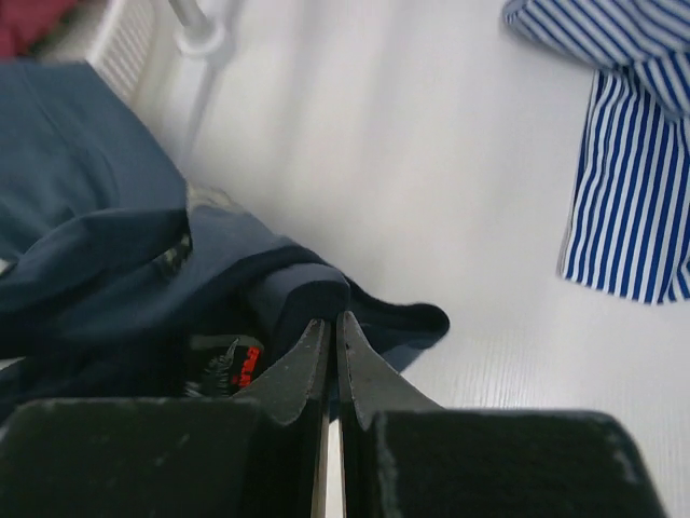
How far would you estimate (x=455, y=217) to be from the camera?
15.19 inches

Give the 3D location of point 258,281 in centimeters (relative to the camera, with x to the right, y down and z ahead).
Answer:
(-3.3, 0.7, 16.3)

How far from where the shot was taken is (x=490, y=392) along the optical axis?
34.4 cm

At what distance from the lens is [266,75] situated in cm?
45.5

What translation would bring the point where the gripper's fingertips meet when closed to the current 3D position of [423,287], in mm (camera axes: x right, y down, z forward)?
(73, 2, 224)

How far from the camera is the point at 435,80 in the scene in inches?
16.75

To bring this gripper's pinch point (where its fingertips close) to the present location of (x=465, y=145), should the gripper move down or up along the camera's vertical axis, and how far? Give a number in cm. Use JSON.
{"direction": "up", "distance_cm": 13.2}

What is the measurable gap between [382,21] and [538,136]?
210mm

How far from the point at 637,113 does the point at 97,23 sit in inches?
23.34

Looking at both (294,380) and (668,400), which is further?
(668,400)

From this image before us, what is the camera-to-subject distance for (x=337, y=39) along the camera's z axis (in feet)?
1.492

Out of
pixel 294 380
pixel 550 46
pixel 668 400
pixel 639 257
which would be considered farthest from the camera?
pixel 550 46

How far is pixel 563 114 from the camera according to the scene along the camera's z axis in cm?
39.7

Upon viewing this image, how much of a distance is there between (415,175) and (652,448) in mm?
293

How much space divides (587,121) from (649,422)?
0.265 meters

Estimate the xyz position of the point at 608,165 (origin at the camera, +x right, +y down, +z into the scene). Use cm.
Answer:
(23.6, -8.7, 37.4)

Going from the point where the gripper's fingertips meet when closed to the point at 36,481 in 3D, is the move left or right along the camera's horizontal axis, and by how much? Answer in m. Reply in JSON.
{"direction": "left", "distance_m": 0.018}

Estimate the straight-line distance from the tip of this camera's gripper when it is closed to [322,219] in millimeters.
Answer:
261

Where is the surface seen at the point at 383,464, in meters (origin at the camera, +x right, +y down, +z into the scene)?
(0.003, 0.016, 0.032)

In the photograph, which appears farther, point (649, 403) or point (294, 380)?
point (649, 403)

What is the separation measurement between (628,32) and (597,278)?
8.38 inches

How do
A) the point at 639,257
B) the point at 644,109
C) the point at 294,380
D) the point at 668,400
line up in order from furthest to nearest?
the point at 644,109
the point at 639,257
the point at 668,400
the point at 294,380

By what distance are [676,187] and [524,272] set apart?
146mm

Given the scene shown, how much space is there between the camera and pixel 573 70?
0.408 metres

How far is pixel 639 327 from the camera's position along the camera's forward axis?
1.121ft

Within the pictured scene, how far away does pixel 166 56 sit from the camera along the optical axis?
1.571 ft

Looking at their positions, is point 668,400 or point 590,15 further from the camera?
point 590,15
